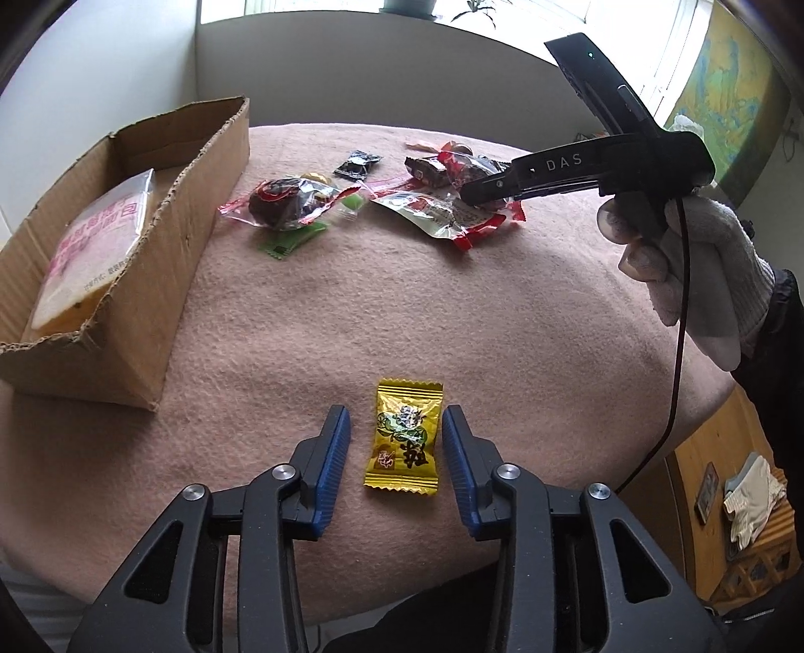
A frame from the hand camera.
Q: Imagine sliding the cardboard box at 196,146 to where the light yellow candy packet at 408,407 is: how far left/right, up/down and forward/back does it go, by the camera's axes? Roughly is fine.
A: 19 cm right, 21 cm down, 8 cm back
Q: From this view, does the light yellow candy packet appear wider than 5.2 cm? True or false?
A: false
